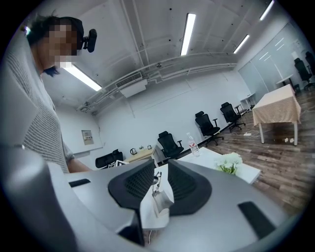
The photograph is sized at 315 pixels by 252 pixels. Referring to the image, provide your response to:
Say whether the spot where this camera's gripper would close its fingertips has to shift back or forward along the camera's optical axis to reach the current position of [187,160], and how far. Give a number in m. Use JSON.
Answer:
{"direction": "forward", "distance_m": 0.526}

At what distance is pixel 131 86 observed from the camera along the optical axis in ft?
7.36

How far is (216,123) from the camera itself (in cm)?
220.9

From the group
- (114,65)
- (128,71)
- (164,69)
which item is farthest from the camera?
(164,69)

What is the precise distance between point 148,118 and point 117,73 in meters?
1.94

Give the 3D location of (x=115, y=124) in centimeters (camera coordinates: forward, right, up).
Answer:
(280.0, -178.9, -5.4)

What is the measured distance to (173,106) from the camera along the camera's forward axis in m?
2.81

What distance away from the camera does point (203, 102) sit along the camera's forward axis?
279.1 cm

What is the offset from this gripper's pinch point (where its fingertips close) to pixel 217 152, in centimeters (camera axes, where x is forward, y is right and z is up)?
(151.1, 156.1, -73.3)

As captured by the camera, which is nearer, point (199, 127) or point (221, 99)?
point (199, 127)

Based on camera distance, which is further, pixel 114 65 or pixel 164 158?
pixel 164 158

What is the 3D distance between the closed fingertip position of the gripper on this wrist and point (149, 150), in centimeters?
201.1

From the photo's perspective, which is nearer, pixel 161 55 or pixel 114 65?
pixel 114 65

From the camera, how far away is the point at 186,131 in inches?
105.80

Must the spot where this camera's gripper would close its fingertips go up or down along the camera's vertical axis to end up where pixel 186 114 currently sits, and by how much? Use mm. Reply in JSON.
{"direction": "up", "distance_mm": 381}

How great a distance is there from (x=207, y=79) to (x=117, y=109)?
4305 mm

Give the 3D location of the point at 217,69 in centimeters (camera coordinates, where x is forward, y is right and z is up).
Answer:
(296.2, 315.3, 294.2)

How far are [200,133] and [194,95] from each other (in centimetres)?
154.7

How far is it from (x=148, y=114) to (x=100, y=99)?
193.4cm

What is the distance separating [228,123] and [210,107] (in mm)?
1113

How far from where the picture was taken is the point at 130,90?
2438 mm

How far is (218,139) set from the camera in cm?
223.0

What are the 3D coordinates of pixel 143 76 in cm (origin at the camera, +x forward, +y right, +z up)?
(237.0, -55.5, 167.1)

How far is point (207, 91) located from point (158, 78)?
2.20 metres

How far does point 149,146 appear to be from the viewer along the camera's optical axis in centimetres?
219.6

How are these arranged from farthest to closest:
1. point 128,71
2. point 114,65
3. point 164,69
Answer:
1. point 164,69
2. point 128,71
3. point 114,65

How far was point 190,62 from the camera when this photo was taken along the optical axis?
2700 millimetres
